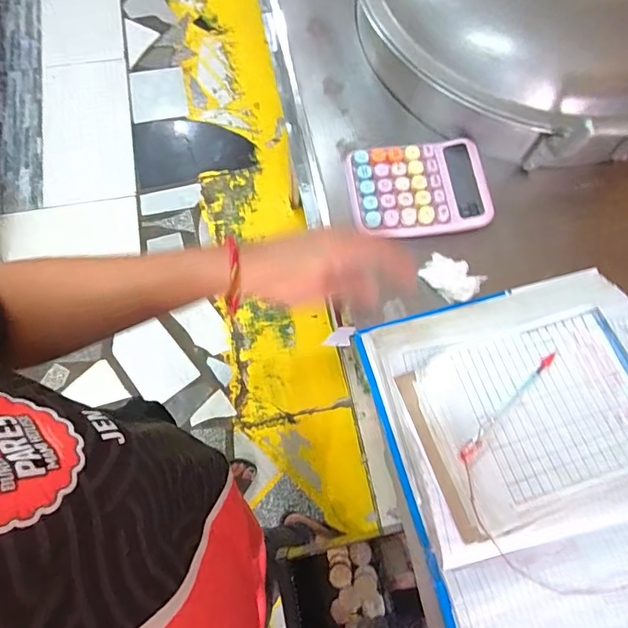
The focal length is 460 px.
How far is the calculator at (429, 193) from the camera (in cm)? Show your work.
Edge pixels: (349, 197), (487, 182)
Physical size ≈ 15.1 cm
Size in the image = √((487 − 349)² + (197 − 182)²) = 139 px
Depth = focal length × physical size / size in the image = 460 × 15.1 / 139 = 50.0 cm
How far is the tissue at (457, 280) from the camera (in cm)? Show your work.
Edge pixels: (427, 261), (475, 295)
Physical size ≈ 6.2 cm
Size in the image = √((475 − 427)² + (295 − 261)²) = 59 px
Depth = focal length × physical size / size in the image = 460 × 6.2 / 59 = 48.3 cm
